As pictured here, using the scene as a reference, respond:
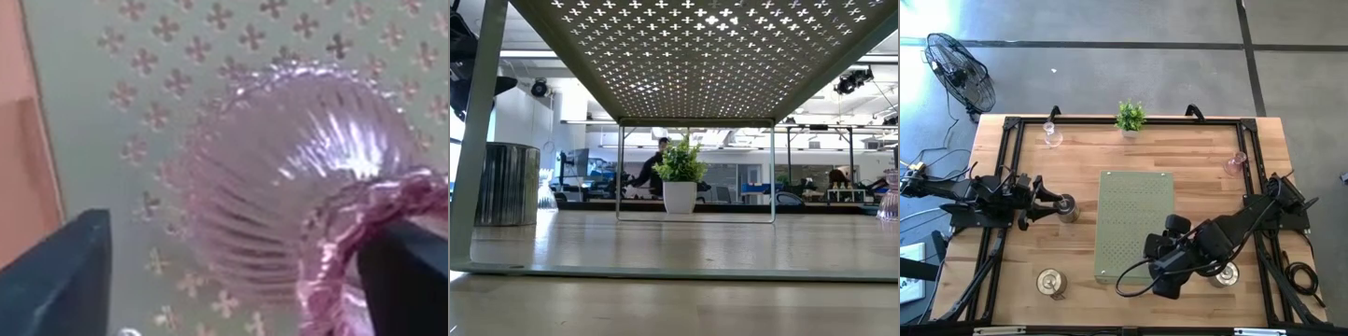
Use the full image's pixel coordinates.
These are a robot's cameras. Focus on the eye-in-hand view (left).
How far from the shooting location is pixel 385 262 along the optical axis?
9.7 centimetres

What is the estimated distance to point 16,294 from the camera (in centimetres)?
7.3

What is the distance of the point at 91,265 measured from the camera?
8.8 centimetres

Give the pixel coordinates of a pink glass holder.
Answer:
[304, 195]

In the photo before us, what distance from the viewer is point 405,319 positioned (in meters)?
0.092

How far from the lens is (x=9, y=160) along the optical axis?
0.330 m

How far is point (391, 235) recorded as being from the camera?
0.097m

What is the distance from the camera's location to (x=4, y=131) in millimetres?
329

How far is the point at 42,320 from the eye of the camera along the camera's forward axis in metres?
0.069
